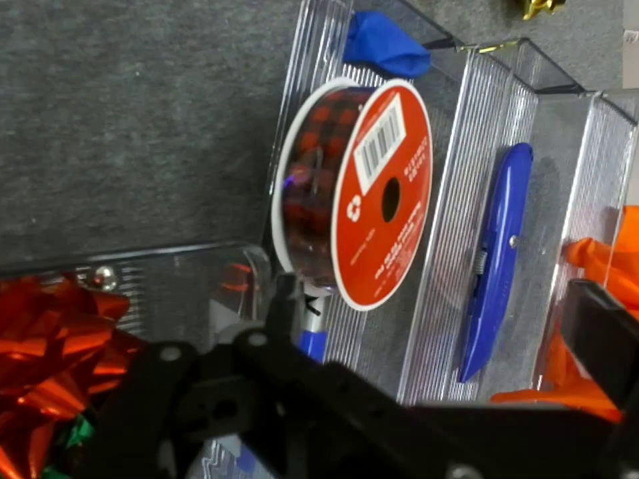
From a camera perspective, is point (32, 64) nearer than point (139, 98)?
Yes

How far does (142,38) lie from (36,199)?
0.230 feet

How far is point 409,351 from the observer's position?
0.313m

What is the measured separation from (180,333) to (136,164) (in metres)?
0.074

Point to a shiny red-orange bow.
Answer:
(28, 359)

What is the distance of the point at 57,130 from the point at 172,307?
0.080 metres

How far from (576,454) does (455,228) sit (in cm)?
25.3

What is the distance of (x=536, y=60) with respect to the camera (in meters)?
0.359

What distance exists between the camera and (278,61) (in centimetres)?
22.3

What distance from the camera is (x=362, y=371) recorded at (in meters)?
0.290

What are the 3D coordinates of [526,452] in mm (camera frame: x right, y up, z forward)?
(36, -37, 83)

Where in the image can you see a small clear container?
(184, 292)

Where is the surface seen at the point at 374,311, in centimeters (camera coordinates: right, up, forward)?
(3.3, -4.2, 28.8)

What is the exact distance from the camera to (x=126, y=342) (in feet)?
0.530

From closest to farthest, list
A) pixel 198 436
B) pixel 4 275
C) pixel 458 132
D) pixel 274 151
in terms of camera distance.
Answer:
pixel 198 436, pixel 4 275, pixel 274 151, pixel 458 132

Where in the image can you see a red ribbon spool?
(390, 199)

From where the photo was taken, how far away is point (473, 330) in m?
0.323

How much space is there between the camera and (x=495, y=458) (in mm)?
80

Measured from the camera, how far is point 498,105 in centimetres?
33.8

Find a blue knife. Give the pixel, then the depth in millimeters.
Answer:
(496,259), 316 millimeters

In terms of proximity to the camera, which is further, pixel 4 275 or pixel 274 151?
pixel 274 151
